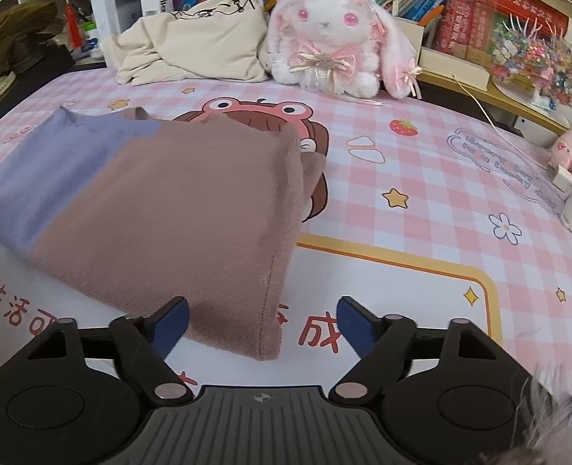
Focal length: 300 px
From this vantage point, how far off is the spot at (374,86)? 373 millimeters.
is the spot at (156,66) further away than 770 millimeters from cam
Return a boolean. False
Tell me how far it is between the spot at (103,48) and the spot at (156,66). 139 millimeters.
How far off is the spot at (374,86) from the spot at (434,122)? 96 millimeters.
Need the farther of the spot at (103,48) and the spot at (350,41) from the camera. The spot at (103,48).
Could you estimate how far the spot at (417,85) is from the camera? 383 millimeters.
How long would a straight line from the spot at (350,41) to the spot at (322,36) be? 37 millimeters.
